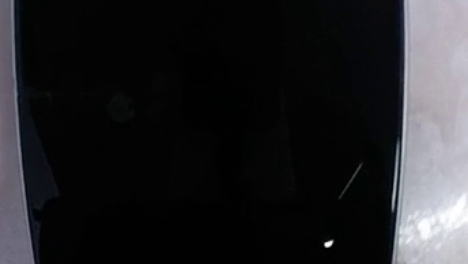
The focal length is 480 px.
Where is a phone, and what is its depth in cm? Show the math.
Pixel: (210, 60)
Opposite edges: (19, 116), (403, 116)
Apparent size = 403 − 19 = 384 px
Physical size ≈ 7.4 cm
Distance from the camera = focal length × physical size / apparent size = 480 × 7.4 / 384 = 9.2 cm
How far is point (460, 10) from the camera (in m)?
0.089
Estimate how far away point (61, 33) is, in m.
0.087
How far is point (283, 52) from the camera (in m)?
0.087
